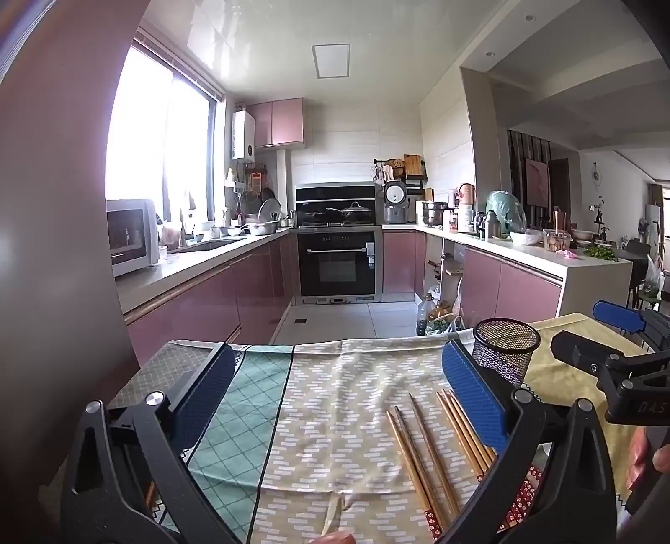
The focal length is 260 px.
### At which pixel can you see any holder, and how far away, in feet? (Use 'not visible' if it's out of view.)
x=505, y=352, 0.7 ft

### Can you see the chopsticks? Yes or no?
yes

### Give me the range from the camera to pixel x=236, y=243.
4.5 ft from the camera.

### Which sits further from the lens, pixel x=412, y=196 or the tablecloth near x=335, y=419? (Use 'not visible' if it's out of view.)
Pixel x=412, y=196, it's more distant.

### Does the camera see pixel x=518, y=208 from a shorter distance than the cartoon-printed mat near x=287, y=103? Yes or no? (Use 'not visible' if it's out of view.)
not visible

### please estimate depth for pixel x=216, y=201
7.2 ft or so.

